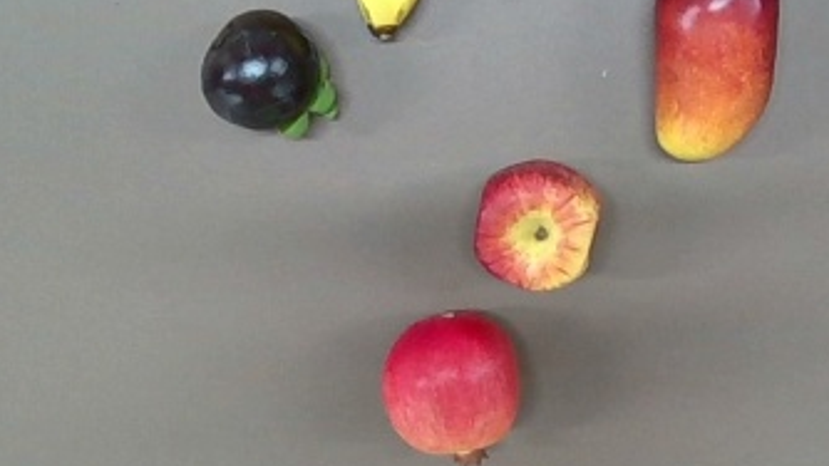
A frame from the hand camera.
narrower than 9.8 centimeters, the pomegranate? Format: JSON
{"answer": true}
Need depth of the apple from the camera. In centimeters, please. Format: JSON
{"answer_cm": 49.6}
